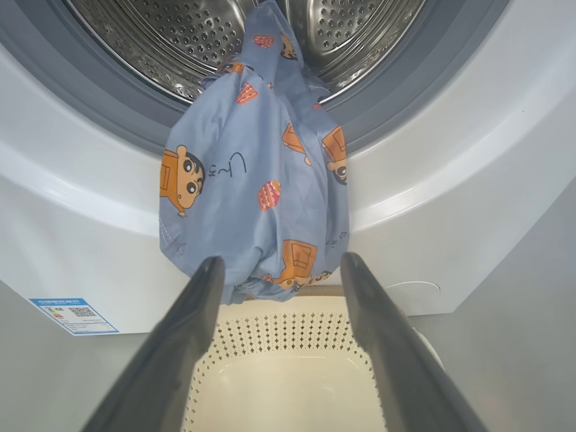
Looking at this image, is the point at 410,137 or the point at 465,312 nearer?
the point at 410,137

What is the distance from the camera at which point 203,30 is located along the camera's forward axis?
0.475 meters

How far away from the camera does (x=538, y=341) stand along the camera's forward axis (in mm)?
441

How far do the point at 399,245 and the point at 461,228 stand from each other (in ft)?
0.204

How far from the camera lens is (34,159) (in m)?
0.224

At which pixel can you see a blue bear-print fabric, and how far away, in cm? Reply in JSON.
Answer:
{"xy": [255, 190], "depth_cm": 18.5}

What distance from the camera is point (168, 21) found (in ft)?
1.523

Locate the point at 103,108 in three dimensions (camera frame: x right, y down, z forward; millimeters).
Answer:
(-131, -76, 207)

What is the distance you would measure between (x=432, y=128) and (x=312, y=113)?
9.7 cm

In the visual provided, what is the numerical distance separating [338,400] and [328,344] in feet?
0.227

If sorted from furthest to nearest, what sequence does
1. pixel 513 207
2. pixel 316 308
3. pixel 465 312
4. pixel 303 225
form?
pixel 465 312 > pixel 316 308 > pixel 513 207 > pixel 303 225

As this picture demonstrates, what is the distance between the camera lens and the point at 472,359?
42.6 centimetres

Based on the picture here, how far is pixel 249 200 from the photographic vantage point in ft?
0.603

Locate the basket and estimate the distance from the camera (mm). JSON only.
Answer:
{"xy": [279, 337], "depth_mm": 414}

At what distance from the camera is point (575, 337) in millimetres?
442

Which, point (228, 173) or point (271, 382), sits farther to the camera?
point (271, 382)

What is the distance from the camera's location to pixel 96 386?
1.372ft

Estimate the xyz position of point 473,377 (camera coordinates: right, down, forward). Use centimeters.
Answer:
(25.7, 22.4, 41.0)

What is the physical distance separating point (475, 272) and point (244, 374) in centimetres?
33.5

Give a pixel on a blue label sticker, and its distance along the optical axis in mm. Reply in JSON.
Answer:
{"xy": [73, 315], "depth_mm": 377}
